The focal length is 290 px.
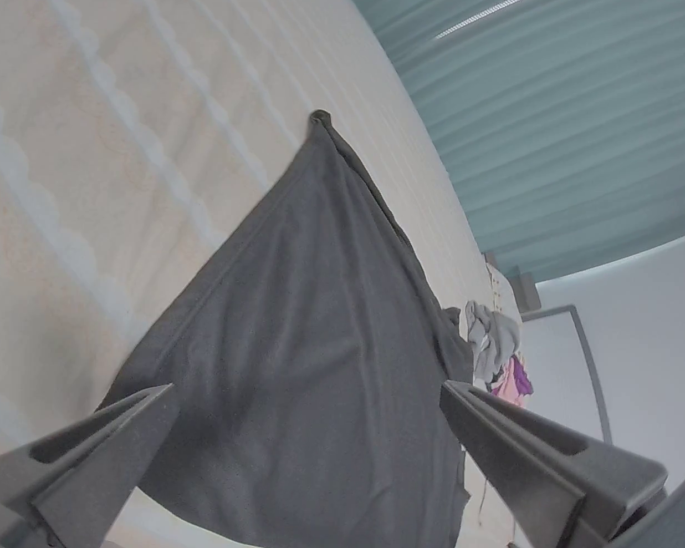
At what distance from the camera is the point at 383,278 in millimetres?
342

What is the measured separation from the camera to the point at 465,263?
0.959 meters

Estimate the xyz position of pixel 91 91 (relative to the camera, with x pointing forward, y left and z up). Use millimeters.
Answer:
(109, 145, 106)

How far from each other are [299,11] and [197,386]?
23.91 inches

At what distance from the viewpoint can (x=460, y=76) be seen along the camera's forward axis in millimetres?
1300

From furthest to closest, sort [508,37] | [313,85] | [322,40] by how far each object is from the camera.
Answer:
1. [508,37]
2. [322,40]
3. [313,85]

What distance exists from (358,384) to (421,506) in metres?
0.217

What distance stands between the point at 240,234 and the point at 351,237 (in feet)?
0.451

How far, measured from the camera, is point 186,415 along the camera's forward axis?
0.125 m

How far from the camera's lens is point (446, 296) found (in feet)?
2.017

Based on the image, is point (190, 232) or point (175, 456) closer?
point (175, 456)

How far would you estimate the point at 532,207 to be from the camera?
1.613m

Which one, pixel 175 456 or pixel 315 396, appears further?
pixel 315 396

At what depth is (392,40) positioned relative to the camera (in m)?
1.263

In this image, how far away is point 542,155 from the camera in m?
1.403

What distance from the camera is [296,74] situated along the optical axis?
0.319 m

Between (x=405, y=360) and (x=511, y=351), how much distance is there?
550 millimetres

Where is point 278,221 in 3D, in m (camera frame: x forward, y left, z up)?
(0.220, 0.050, 0.042)

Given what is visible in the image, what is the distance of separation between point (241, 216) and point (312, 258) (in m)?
0.072

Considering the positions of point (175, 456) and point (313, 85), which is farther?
point (313, 85)

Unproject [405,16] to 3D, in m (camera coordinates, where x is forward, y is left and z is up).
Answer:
(1.169, -0.378, 1.347)

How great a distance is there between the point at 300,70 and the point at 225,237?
0.963 ft

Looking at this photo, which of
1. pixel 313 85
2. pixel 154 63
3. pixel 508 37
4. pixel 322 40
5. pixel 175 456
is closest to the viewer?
pixel 175 456
